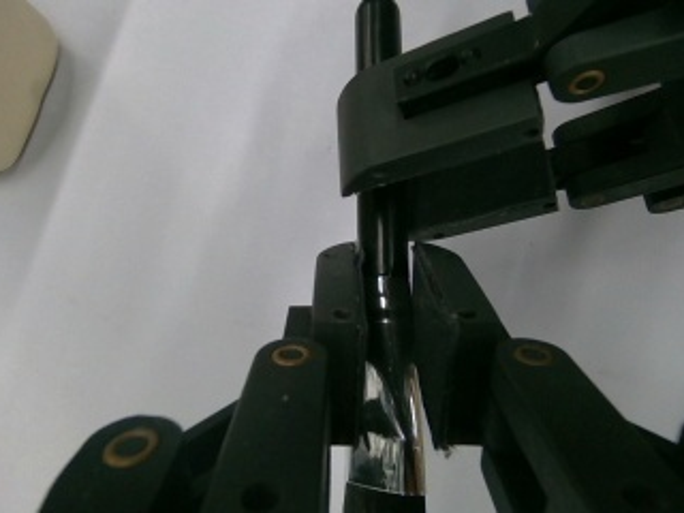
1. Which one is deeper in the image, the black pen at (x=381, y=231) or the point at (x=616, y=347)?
The point at (x=616, y=347).
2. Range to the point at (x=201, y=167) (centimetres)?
Around 19.5 centimeters.
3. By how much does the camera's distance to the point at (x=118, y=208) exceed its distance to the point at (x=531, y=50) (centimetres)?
Around 13.0 centimeters.
